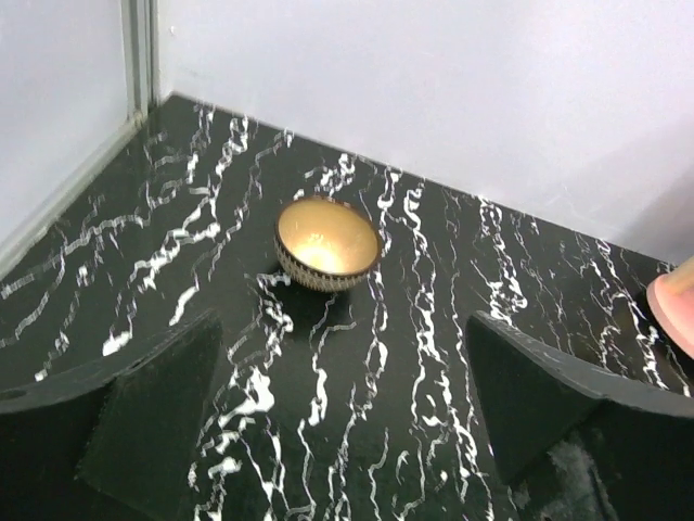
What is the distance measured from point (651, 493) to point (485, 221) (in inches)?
23.80

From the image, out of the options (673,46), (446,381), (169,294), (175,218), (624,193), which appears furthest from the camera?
(624,193)

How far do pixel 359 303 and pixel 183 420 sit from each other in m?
0.347

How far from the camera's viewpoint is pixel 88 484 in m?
0.073

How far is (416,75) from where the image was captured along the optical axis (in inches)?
22.03

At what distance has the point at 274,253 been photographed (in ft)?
1.531

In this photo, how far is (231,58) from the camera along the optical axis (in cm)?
57.0

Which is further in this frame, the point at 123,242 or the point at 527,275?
the point at 527,275

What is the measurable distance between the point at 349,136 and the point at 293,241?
0.265 m

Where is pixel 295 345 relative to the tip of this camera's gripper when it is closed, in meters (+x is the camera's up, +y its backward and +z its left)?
(-0.057, -0.250, 0.048)

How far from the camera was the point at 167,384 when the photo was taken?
104mm

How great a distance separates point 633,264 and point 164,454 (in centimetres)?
78.6

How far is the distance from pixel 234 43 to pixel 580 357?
0.595 meters

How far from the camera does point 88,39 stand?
1.463ft

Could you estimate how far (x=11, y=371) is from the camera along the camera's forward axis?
31.0cm

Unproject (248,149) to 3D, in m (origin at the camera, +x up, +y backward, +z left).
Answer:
(0.157, -0.577, 0.136)

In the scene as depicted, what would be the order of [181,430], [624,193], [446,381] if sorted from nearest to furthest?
1. [181,430]
2. [446,381]
3. [624,193]

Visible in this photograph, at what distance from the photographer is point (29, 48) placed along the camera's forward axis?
37.1cm

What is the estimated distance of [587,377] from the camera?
0.285ft

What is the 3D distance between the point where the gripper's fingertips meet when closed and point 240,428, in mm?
232

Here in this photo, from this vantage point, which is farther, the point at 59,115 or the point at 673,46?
the point at 673,46

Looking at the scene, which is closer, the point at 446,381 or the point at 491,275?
the point at 446,381

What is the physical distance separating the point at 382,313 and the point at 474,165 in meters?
0.318

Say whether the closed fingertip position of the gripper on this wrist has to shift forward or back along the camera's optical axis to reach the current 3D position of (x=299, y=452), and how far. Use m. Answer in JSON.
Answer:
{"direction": "forward", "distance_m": 0.187}

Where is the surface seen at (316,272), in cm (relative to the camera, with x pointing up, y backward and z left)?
(-0.8, -39.1, 3.0)

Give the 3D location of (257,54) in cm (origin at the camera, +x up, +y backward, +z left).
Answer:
(28.1, -56.4, 12.2)

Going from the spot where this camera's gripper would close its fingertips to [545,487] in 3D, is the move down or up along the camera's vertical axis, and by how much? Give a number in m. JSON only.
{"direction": "down", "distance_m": 0.029}
